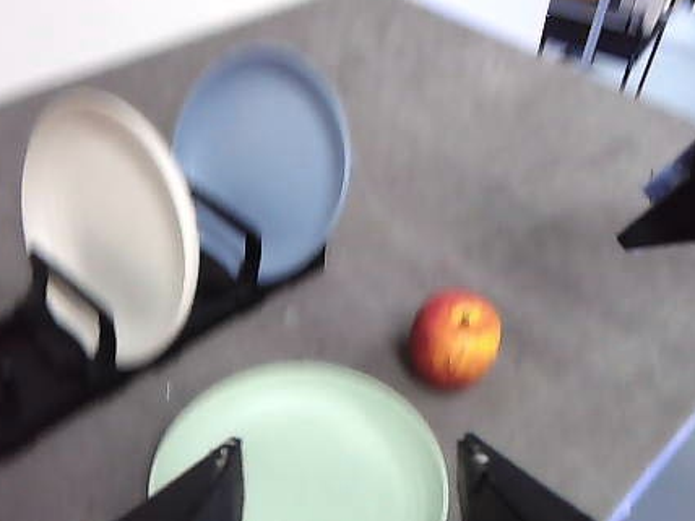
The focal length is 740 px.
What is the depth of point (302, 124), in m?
0.616
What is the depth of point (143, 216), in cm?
53.6
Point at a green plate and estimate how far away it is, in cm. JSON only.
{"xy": [345, 513], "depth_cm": 50.4}
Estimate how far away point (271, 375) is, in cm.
57.8
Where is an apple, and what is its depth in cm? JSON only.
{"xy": [457, 328], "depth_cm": 55.5}
